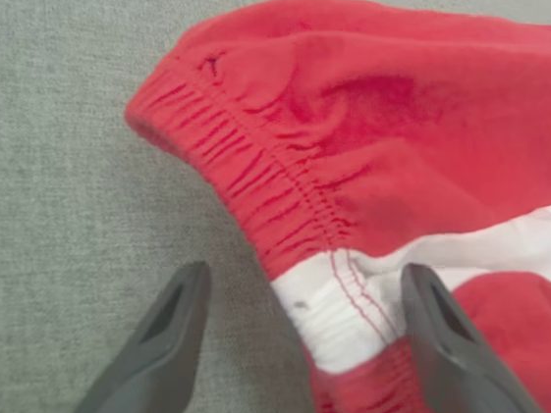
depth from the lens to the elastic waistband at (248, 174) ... 11 centimetres
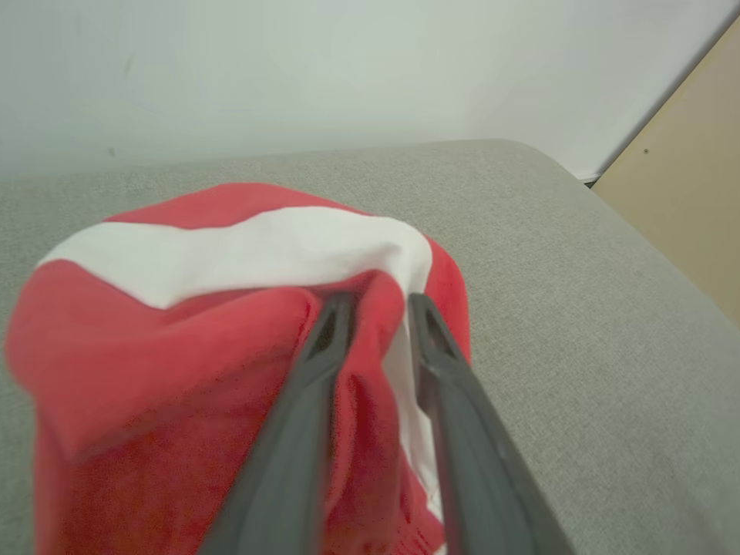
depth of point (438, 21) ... 52 centimetres
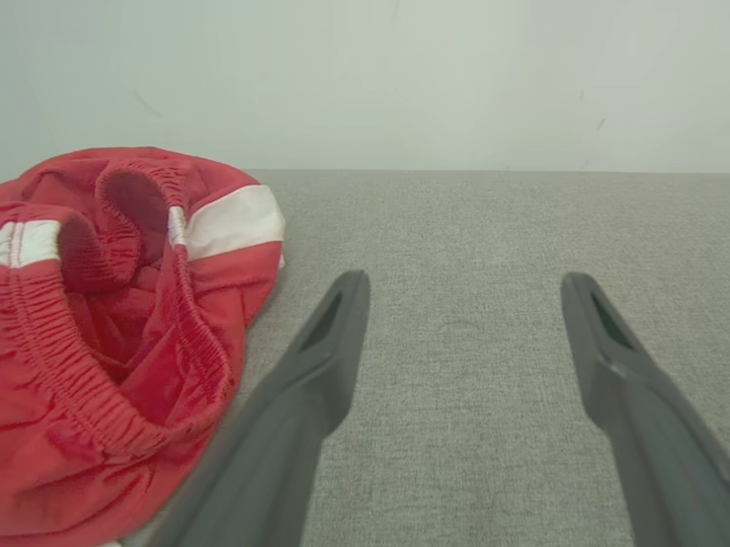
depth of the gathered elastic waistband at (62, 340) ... 19 centimetres
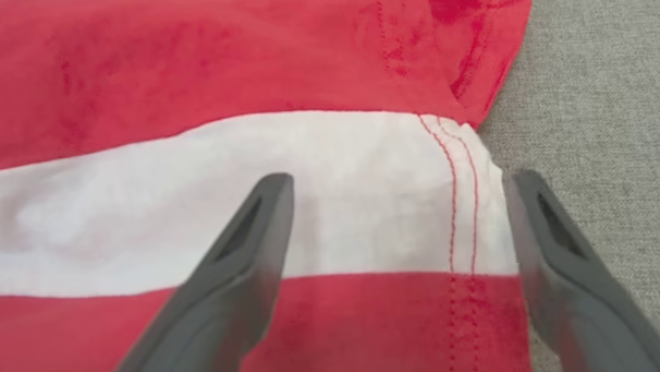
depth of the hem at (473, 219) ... 12 centimetres
